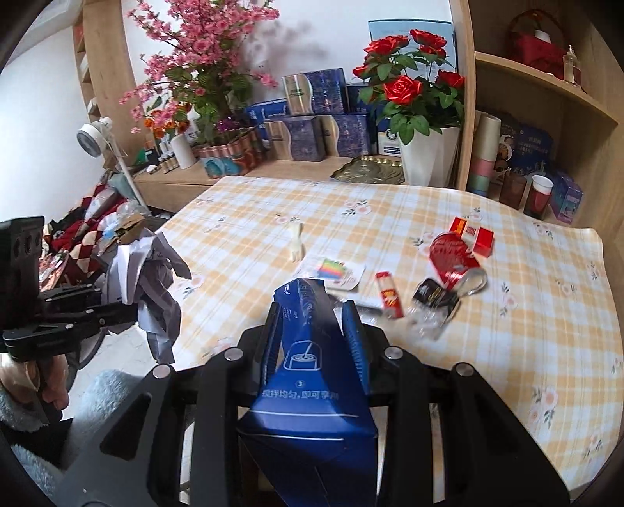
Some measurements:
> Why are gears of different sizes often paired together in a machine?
They change the speed and turning force passed from one shaft to another.
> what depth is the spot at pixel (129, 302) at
Somewhere near 13.2 cm.
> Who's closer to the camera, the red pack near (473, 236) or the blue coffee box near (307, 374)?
The blue coffee box, it seems.
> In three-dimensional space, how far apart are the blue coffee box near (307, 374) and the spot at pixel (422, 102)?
Approximately 53.2 cm.
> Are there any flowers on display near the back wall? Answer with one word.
Yes
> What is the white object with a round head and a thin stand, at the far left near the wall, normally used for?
Giving light, if it's a lamp
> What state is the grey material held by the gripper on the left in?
Crumpled
